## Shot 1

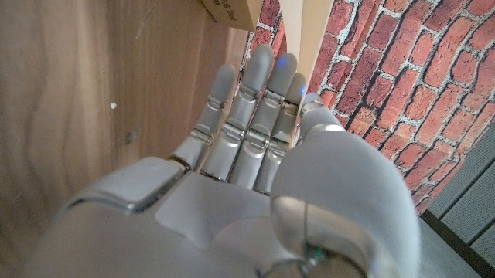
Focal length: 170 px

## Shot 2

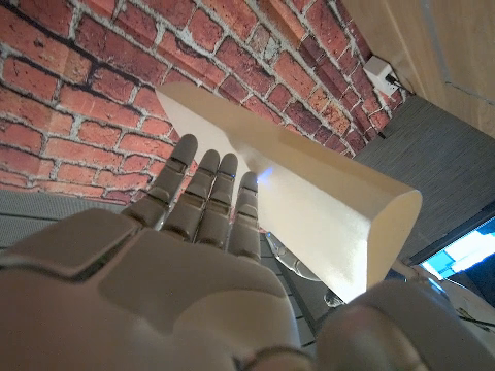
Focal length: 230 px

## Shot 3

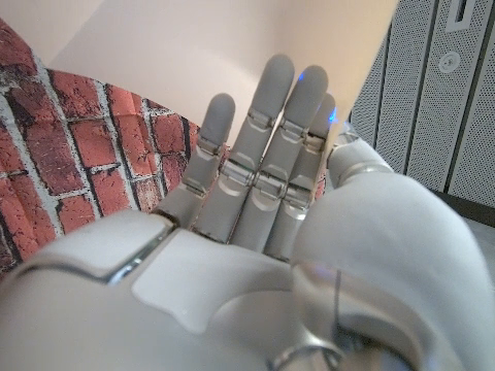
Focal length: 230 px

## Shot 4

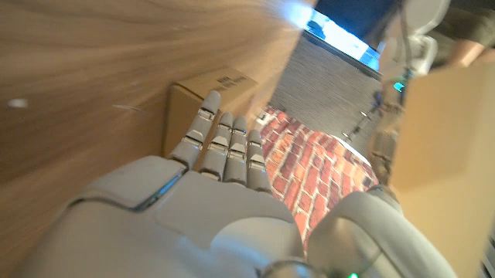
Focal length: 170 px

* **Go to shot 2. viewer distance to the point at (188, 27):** 0.53 m
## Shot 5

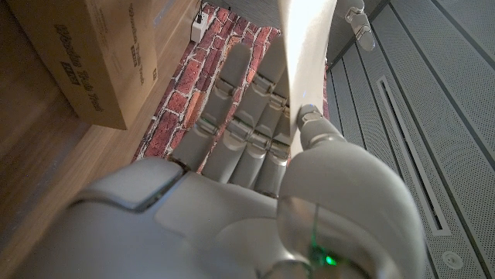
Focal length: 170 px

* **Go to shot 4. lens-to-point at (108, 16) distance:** 0.12 m
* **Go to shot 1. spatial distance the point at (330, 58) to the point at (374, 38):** 0.13 m
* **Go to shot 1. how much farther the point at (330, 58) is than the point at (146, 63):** 0.37 m
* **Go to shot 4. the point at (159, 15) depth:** 0.15 m
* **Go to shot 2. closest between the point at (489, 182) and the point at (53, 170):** The point at (53, 170)
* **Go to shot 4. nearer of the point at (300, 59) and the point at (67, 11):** The point at (67, 11)
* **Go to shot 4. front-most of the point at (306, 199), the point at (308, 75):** The point at (306, 199)
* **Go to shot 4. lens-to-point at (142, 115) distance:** 0.20 m
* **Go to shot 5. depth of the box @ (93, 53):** 0.20 m
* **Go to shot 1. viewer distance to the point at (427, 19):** 0.50 m
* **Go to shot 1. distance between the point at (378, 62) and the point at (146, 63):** 0.64 m
